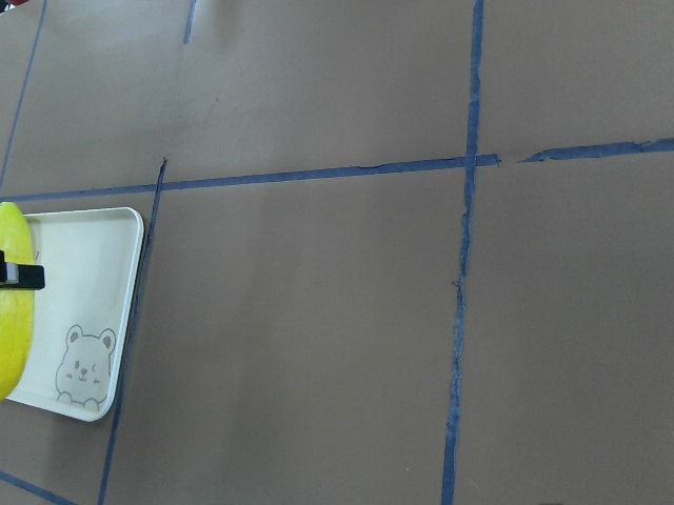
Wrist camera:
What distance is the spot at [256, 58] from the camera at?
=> 59.1 centimeters
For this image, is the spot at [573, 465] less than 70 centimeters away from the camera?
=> yes
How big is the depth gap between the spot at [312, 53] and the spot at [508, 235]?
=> 14.7 centimeters
